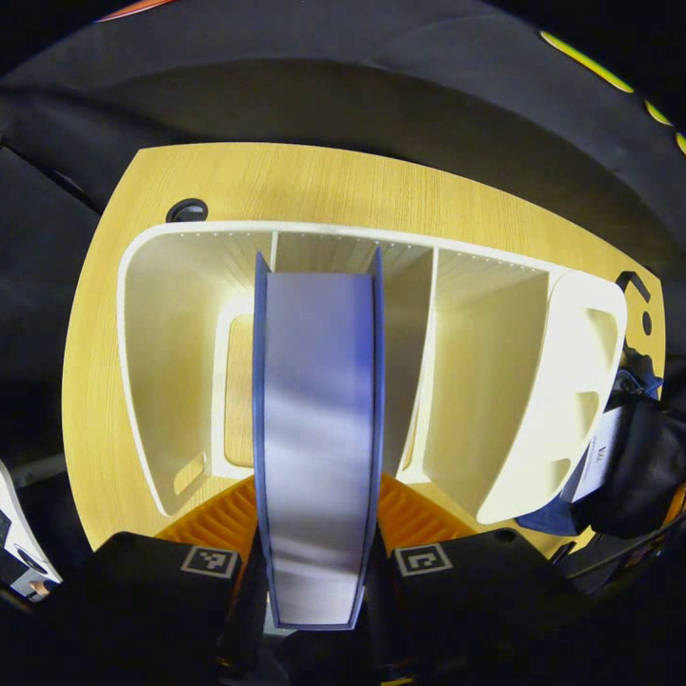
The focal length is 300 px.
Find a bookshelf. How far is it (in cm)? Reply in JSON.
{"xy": [545, 381], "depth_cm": 14.3}
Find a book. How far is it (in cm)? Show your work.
Location: (316, 449)
Endpoints: (253, 439), (382, 439)
Span in pixels = 382 - 253 = 129 px
Actual span ≈ 4.5 cm
Depth = focal length * actual span / span in pixels = 300 * 4.5 / 129 = 10.5 cm
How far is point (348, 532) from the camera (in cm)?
9.4
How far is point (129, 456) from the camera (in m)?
0.282
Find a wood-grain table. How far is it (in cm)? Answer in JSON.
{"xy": [316, 185], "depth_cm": 31.1}
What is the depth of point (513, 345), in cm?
16.9
